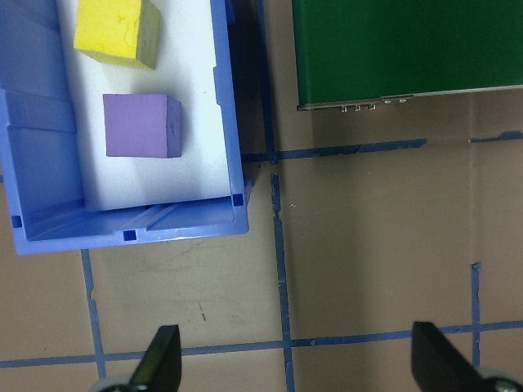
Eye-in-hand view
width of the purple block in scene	3.1 in
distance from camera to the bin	12.7 in
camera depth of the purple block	14.0 in
